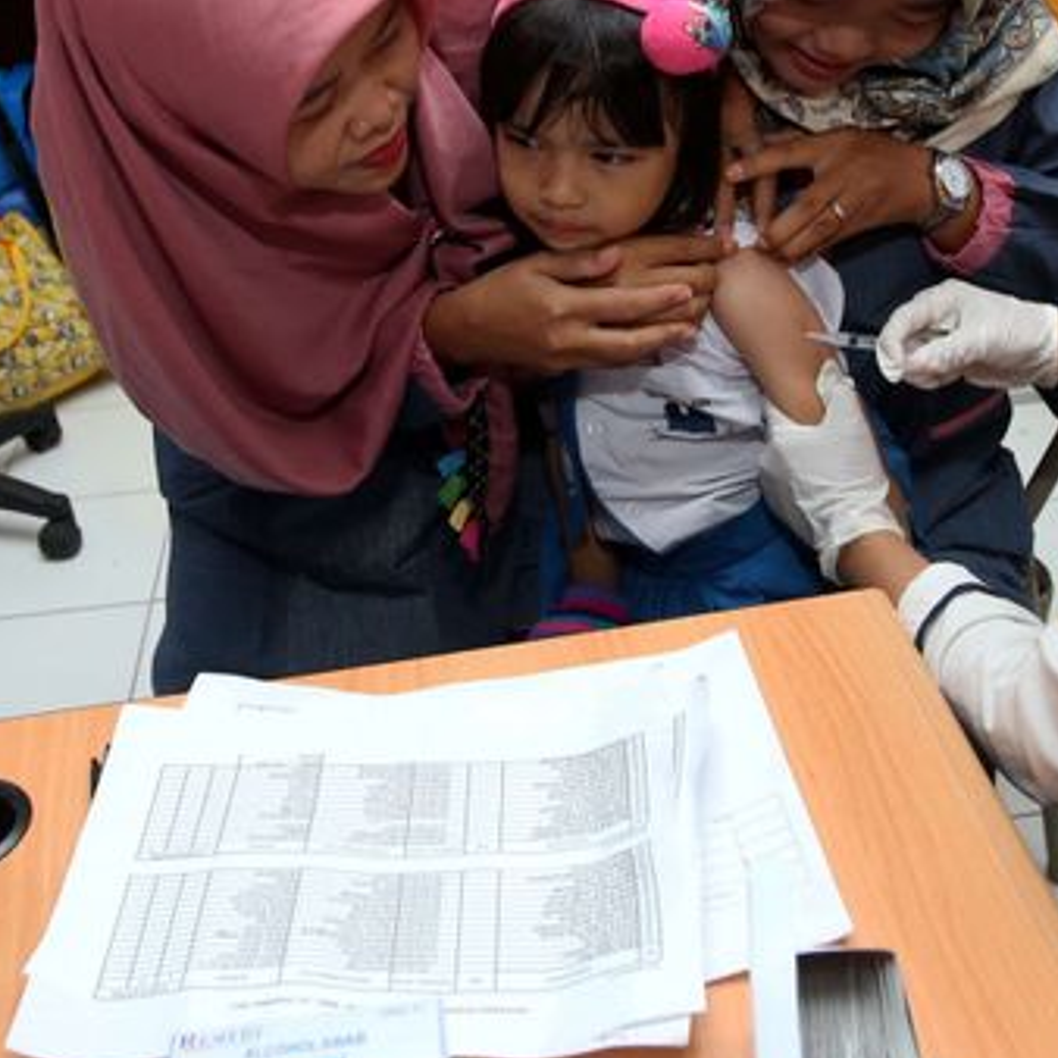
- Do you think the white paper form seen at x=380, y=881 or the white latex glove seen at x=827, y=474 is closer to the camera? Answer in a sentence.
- Of the white latex glove seen at x=827, y=474 and the white paper form seen at x=380, y=881, the one nearer the lens is the white paper form.
